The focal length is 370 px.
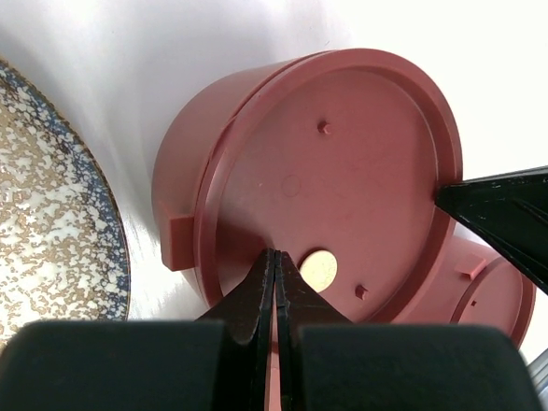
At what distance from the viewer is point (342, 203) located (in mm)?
165

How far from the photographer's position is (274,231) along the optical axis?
149 mm

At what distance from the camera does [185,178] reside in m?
0.140

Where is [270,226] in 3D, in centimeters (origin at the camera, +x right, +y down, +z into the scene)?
(-0.1, 0.8, 14.7)

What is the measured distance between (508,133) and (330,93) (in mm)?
340

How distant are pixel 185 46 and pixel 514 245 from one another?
198 mm

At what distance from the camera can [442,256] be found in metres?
0.205

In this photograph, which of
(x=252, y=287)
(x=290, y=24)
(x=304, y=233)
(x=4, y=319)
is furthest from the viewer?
(x=290, y=24)

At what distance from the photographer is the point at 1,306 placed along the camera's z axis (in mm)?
180

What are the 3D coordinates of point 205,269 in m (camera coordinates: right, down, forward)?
(-0.024, 0.023, 0.129)

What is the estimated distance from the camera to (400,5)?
27.4 centimetres

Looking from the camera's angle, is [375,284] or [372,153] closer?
[372,153]

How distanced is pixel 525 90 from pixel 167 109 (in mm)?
385

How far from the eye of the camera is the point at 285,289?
0.098 metres

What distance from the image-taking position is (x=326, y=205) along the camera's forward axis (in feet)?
0.527

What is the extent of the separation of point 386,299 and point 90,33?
8.11 inches

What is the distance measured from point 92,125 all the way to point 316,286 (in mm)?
139

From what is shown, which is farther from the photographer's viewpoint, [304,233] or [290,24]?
[290,24]

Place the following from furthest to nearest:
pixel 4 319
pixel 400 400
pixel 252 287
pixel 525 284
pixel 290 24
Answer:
pixel 525 284, pixel 290 24, pixel 4 319, pixel 252 287, pixel 400 400

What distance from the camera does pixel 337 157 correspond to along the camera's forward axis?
15.6 cm

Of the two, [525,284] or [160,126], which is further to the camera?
[525,284]

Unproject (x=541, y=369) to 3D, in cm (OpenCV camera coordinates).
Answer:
(47.3, 28.9, 62.2)

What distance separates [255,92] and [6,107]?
0.375 ft
